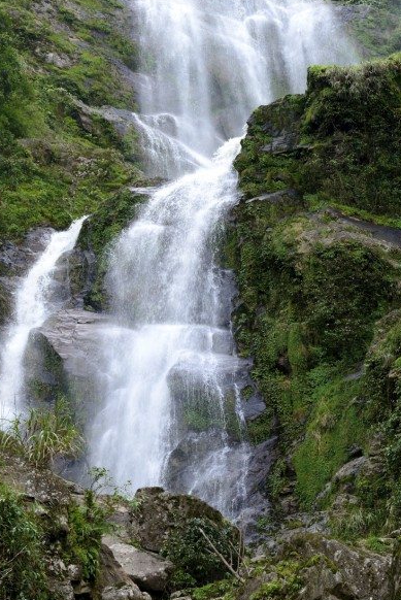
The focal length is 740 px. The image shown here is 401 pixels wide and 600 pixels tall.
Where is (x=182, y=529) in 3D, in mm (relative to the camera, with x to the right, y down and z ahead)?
(-245, 3256, 10693)

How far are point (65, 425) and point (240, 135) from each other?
17644 millimetres

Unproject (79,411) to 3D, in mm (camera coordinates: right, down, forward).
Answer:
(-2531, 2348, 15839)

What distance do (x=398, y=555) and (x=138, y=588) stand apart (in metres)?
3.34

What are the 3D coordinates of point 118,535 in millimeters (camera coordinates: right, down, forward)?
(-1137, 3257, 10454)

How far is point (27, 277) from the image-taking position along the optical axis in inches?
805

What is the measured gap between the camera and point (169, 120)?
28727 millimetres

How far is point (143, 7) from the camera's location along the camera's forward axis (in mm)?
33950

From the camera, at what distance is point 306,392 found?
555 inches

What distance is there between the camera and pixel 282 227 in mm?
16958

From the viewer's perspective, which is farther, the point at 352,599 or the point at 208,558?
the point at 208,558

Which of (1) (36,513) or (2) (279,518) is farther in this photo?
(2) (279,518)

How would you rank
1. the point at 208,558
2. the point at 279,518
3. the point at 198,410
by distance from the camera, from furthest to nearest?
the point at 198,410 → the point at 279,518 → the point at 208,558

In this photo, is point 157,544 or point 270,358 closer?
point 157,544

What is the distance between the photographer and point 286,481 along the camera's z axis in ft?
42.5

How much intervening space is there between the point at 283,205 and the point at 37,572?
12663mm

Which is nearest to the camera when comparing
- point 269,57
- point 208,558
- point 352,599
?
point 352,599

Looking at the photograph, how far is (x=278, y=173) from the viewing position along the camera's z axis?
733 inches

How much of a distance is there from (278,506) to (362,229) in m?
6.42

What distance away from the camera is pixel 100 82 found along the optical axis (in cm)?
2932

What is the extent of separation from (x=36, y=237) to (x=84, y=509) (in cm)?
1555

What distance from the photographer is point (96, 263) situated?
20.0m

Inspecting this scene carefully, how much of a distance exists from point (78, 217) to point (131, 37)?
12.4m
